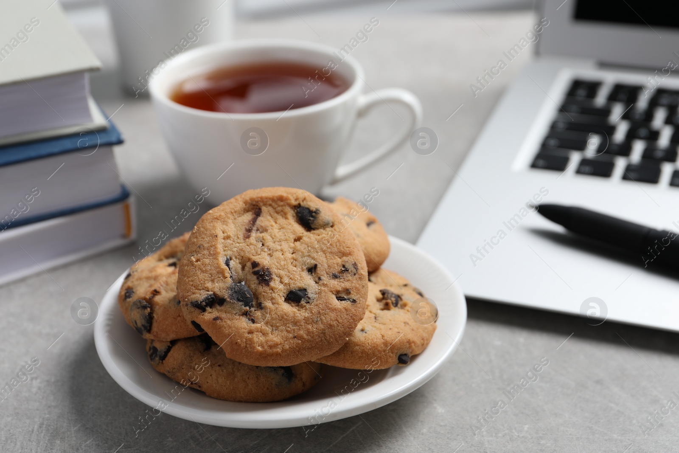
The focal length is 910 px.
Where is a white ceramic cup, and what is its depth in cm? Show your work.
Pixel: (271, 133)
Endpoints: (159, 123), (420, 121)
Span in the image = √((420 − 159)² + (123 − 121)²) = 261 px
Physical span ≈ 11.0 cm
Depth = focal length × physical span ÷ span in the image = 910 × 11.0 ÷ 261 = 38.4 cm
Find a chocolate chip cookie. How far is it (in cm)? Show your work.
Pixel: (273, 277)
Endpoints: (186, 251), (365, 305)
Span in the image = √((365 − 186)² + (305 − 251)²) = 187 px
Physical span ≈ 5.9 cm
Depth = focal length × physical span ÷ span in the image = 910 × 5.9 ÷ 187 = 28.7 cm
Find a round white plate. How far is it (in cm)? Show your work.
Pixel: (309, 403)
Endpoints: (116, 381), (461, 336)
Span in the image = √((461 − 116)² + (381 − 336)²) = 348 px
Physical span ≈ 11.3 cm
Depth = focal length × physical span ÷ span in the image = 910 × 11.3 ÷ 348 = 29.5 cm
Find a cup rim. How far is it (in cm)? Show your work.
Pixel: (254, 44)
Endpoints: (149, 83), (363, 72)
Span in the image = √((363 − 149)² + (83 − 72)²) = 214 px
Physical span ≈ 9.5 cm
Depth = focal length × physical span ÷ span in the image = 910 × 9.5 ÷ 214 = 40.4 cm
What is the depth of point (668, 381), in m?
0.32
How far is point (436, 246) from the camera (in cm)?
37.1
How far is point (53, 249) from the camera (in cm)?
37.9
